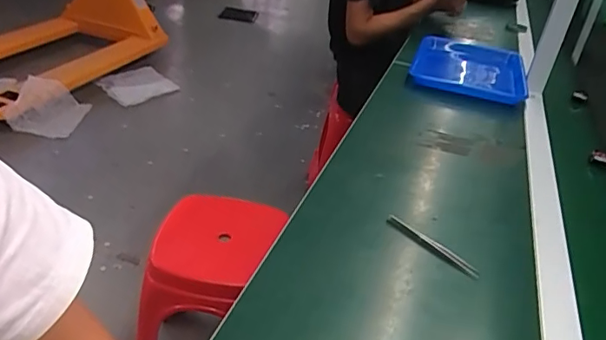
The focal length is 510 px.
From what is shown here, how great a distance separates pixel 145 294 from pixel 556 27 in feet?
3.160

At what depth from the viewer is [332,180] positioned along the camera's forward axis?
72.2 cm

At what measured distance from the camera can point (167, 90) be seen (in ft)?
7.658

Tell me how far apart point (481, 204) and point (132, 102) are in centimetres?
189.4

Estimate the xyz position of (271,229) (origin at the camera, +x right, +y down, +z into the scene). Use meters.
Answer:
(-0.064, 0.120, 1.021)

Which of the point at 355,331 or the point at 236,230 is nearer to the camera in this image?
the point at 355,331

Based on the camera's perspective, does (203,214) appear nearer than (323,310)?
No

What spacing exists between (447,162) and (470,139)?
0.108m

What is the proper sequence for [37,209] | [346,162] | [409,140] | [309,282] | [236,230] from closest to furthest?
[37,209] → [309,282] → [346,162] → [409,140] → [236,230]

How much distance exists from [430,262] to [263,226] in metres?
0.488

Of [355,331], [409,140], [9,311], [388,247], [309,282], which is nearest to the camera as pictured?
[9,311]

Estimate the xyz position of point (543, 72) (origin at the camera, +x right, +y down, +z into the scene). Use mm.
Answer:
(520, -211, 1099)

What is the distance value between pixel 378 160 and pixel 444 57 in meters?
0.611

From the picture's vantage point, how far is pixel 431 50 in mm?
1230

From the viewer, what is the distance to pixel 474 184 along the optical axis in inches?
30.11

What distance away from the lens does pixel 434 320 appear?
52.5 cm

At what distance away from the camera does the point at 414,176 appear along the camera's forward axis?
765mm

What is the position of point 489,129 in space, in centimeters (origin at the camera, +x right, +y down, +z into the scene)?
(34.5, -7.5, 94.0)

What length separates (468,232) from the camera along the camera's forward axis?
2.192ft

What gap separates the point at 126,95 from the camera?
229.4 cm

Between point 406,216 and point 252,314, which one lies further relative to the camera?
point 406,216

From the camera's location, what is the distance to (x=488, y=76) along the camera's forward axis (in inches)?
51.55

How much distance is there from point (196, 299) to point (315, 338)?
50.7 centimetres
